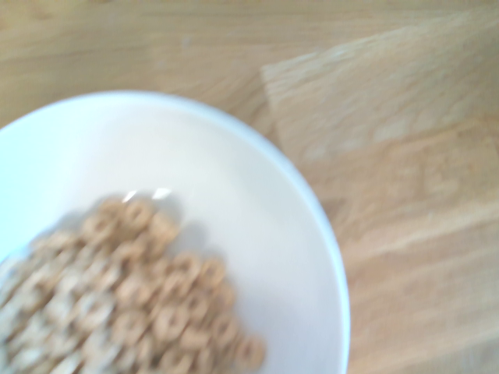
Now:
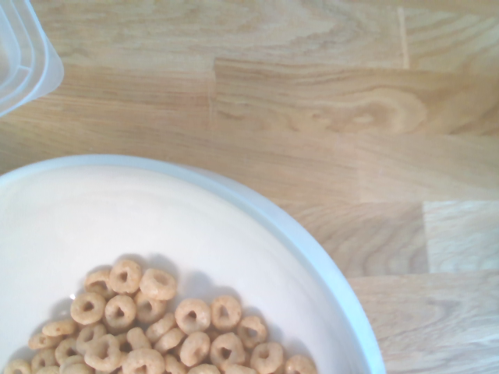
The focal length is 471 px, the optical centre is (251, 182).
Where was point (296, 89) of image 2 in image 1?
out of view
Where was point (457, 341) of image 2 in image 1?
[349, 256]
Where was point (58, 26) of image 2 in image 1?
out of view
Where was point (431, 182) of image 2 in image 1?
[268, 35]
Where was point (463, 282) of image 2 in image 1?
[346, 169]
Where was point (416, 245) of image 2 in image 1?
[259, 133]
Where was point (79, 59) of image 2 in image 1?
out of view
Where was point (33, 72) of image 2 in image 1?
out of view
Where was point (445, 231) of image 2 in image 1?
[304, 102]
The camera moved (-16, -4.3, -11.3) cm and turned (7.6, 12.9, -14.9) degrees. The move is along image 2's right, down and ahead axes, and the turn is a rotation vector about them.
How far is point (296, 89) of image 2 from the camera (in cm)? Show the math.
In image 1: out of view, so can't triangulate
Estimated depth ≈ 33.0 cm
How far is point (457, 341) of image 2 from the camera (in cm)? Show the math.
In image 1: (349, 256)
Lens distortion: small
Without the rotation = (349, 256) rotated by (-7.6, -12.9, 14.9) degrees = (213, 329)
Disparity in x = 213 - 457 = -244 px
Pixels from centre = 213 - 251 = -38 px
Depth = (focal length × move right - pixels from centre × move ahead) / disparity = (471 × (-16) - (-38) × (-11.3)) / (-244) = (-7536 - 429.4) / (-244) = -7965.4 / (-244) = 32.6 cm
